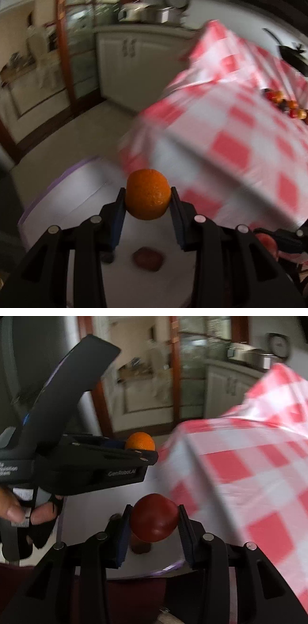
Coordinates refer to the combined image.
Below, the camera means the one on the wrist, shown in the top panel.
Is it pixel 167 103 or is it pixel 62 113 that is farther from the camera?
pixel 62 113

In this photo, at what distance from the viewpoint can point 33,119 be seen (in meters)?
1.19

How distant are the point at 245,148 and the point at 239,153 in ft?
0.07

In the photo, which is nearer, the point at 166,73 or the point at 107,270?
the point at 107,270

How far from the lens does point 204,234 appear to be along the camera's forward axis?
0.06 metres

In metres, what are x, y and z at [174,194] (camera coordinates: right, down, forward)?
(0.015, 0.030, 0.104)

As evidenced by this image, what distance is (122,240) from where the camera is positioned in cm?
27.6

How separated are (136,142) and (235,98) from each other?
24.9 centimetres

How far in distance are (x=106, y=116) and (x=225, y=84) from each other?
3.710 feet

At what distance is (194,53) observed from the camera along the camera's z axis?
0.24m

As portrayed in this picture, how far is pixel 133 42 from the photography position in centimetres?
71.9

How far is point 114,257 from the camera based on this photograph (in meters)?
0.25

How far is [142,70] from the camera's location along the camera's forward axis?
842mm

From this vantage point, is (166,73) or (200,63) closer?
(200,63)

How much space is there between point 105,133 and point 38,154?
2.018 ft

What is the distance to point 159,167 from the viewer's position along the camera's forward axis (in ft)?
0.57

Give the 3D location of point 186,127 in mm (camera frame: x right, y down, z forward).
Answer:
(42, -34, 181)
